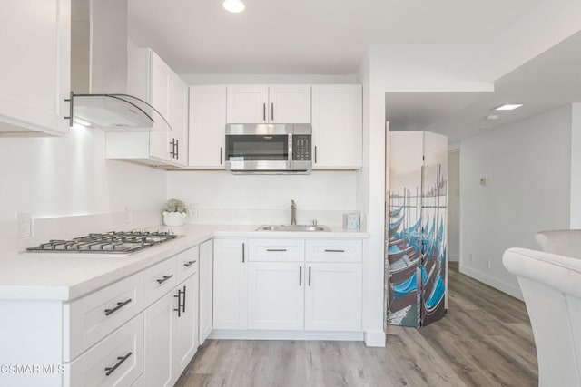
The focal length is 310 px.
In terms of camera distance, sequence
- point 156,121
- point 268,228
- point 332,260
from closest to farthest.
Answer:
point 156,121 < point 332,260 < point 268,228

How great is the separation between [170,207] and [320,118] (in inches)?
63.9

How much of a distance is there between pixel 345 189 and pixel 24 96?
2.54 metres

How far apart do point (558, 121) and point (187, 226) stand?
391 centimetres

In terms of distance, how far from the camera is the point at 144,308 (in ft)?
4.57

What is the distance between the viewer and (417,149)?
2.84 m

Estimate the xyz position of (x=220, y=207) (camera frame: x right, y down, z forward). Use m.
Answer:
(-0.72, 0.14, 3.14)

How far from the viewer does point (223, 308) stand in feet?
8.16

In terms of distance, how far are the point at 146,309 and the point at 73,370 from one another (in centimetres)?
47

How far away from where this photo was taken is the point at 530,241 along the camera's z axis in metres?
3.48

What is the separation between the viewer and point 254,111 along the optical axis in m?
2.78

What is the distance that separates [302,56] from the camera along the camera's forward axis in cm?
269

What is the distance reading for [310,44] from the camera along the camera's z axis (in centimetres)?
248

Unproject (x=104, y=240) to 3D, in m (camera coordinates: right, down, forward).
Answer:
(-1.00, 0.25, 1.65)

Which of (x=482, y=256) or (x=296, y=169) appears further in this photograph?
(x=482, y=256)

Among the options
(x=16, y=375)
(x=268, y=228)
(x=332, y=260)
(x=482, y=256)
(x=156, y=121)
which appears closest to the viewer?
(x=16, y=375)

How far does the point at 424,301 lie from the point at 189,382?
2.10 metres

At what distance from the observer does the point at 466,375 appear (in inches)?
80.8

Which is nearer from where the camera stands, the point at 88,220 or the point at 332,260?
the point at 88,220

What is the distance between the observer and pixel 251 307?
248 cm

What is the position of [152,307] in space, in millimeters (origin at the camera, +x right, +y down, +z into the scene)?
(-660, 545, 1462)

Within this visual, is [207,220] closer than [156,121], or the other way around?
[156,121]

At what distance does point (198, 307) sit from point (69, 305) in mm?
1338
